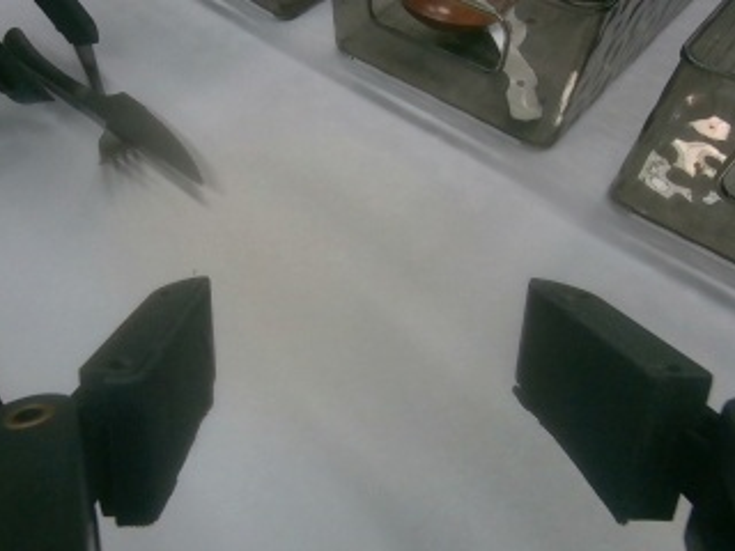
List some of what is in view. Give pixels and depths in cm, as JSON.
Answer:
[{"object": "knife", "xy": [150, 138], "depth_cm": 27.7}]

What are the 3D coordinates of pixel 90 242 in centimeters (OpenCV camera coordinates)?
(-14.2, -1.7, 24.4)

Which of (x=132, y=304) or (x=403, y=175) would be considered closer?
(x=132, y=304)

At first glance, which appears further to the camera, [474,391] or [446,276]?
[446,276]

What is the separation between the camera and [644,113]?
278 millimetres

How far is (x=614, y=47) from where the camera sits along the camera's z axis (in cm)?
24.4

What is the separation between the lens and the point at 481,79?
25.6cm

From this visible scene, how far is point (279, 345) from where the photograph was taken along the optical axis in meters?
0.21

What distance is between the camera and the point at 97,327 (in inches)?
8.62

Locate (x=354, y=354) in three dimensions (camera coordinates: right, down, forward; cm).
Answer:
(-0.6, 3.3, 21.1)

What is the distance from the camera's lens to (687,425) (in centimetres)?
7.3

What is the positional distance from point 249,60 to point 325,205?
0.13m

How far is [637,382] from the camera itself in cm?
7.5

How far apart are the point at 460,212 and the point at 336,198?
6.2cm

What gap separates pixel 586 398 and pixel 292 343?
145mm

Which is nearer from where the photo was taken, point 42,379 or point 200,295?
point 200,295

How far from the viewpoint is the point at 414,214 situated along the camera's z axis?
0.25 metres

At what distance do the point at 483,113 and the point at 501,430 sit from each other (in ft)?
0.54
